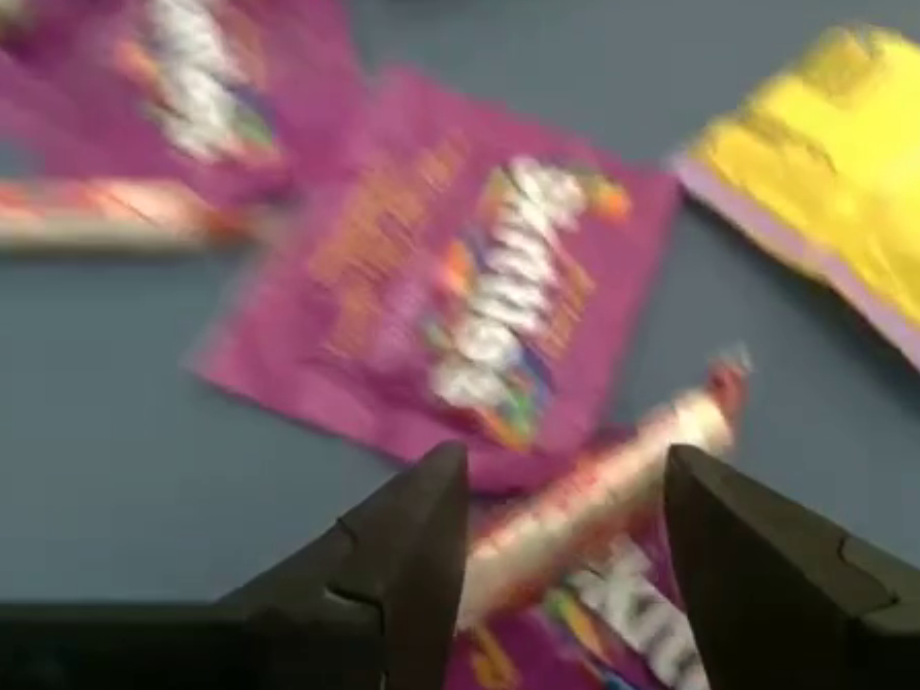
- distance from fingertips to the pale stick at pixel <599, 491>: 1.0 cm.
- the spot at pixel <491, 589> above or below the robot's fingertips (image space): Below.
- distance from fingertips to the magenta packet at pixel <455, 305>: 4.3 cm.
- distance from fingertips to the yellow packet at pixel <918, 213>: 9.4 cm.
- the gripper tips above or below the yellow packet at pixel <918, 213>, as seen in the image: Below.
